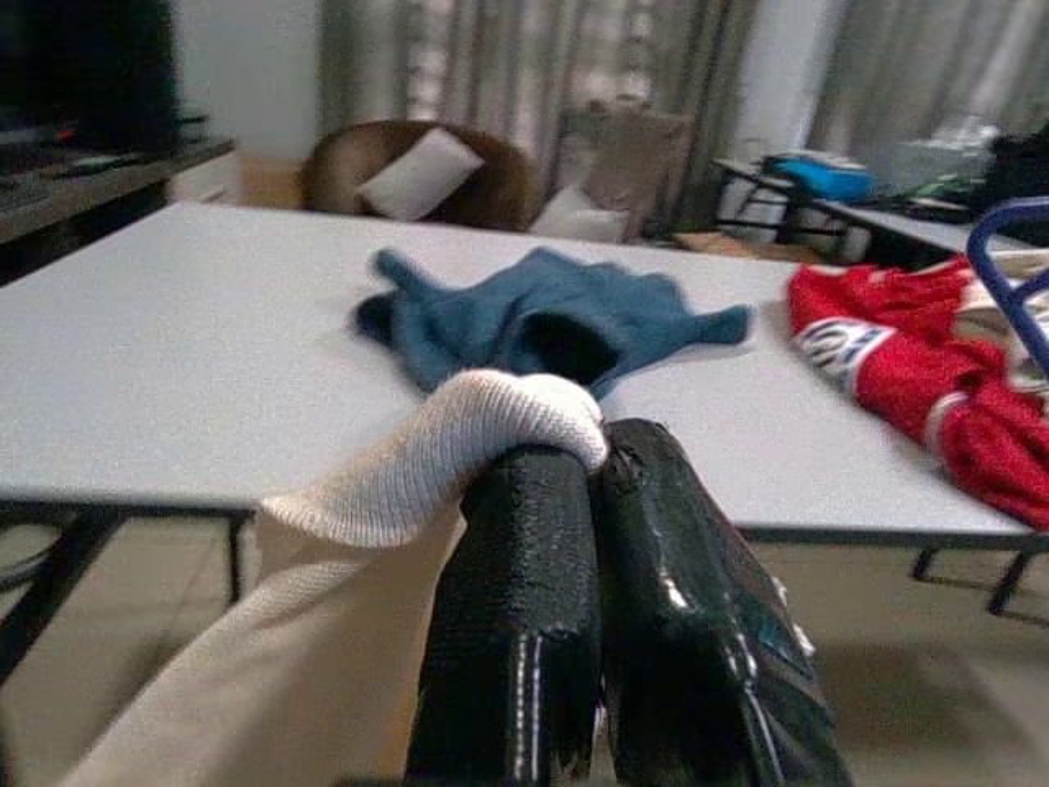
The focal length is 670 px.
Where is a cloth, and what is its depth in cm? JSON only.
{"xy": [587, 323], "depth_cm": 42.6}
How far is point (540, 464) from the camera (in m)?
0.077
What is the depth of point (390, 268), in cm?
59.4
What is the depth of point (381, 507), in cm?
8.6
